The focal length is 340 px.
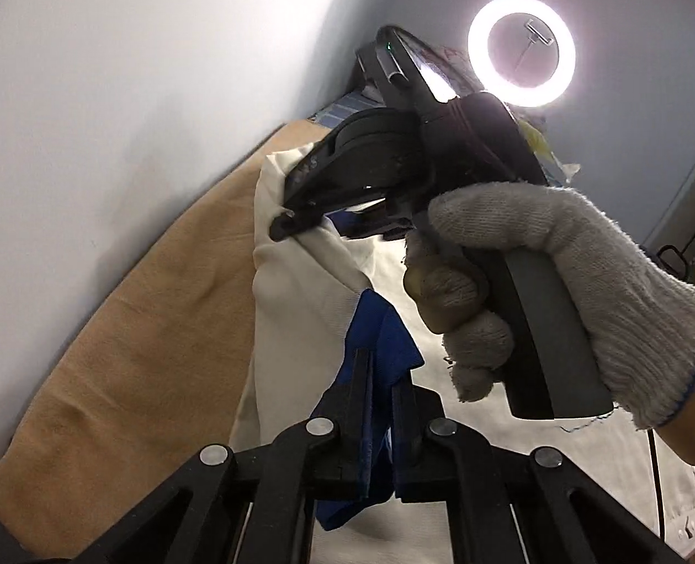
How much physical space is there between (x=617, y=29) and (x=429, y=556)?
2.177m

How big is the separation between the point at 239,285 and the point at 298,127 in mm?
421

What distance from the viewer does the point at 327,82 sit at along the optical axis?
781mm

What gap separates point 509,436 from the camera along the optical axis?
0.225 meters

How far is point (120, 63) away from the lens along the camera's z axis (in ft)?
0.556

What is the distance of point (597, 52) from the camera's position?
111.0 cm

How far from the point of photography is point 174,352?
20.8 centimetres

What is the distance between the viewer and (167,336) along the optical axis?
21.4 cm

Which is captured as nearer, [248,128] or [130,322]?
[130,322]

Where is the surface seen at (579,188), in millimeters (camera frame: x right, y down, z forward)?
(1352, -555, 1626)

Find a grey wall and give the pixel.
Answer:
[101, 91]

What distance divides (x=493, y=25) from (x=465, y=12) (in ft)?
2.991

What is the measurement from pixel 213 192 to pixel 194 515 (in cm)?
34.6

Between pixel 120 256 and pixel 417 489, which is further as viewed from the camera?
pixel 120 256

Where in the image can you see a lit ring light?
(521, 58)

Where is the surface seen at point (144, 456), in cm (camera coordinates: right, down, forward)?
(-11.8, 9.9, 15.3)

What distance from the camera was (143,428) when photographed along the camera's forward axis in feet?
0.538

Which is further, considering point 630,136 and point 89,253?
point 630,136

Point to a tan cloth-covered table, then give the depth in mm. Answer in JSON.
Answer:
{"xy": [118, 344], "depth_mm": 193}

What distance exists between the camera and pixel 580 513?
4.6cm
